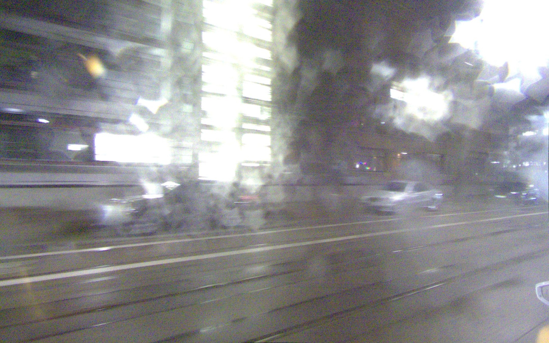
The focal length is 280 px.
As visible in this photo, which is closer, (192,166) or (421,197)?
(421,197)

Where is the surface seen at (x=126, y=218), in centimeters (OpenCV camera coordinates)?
(-370, 107, 695)

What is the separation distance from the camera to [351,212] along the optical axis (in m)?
11.1

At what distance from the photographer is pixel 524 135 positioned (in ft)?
77.3

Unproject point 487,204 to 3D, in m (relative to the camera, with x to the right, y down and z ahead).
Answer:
(12.06, 1.70, 16.14)

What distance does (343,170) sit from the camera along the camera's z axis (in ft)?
64.8

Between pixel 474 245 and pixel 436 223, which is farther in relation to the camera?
pixel 436 223

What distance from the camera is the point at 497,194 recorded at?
19027mm

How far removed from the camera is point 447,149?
39.6m

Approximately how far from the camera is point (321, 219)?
10009 mm

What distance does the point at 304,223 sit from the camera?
9.54m

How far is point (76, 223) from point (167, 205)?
2.48 metres

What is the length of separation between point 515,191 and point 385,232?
16667 mm

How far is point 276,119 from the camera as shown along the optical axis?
69.1 feet

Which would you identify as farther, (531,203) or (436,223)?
(531,203)

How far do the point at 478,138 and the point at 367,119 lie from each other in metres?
25.0

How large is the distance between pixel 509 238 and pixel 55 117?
2237cm

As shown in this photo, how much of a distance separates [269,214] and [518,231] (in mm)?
7618

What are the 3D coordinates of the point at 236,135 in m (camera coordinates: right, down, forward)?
(-2.77, -2.59, 19.63)

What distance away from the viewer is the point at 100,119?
59.8 feet

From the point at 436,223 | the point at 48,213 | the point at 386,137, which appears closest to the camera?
the point at 48,213

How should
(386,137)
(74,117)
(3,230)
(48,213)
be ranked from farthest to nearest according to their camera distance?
(386,137), (74,117), (48,213), (3,230)

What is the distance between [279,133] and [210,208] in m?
10.5
